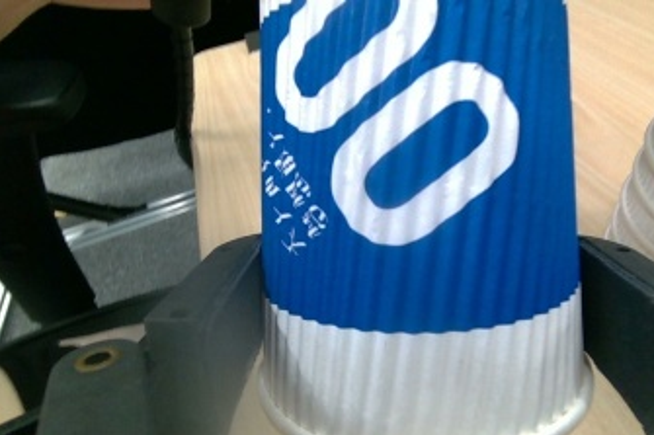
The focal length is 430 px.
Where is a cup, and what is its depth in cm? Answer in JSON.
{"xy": [424, 373], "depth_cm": 6.1}
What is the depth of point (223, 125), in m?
0.329
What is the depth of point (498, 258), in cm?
6.1
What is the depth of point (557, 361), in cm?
6.6
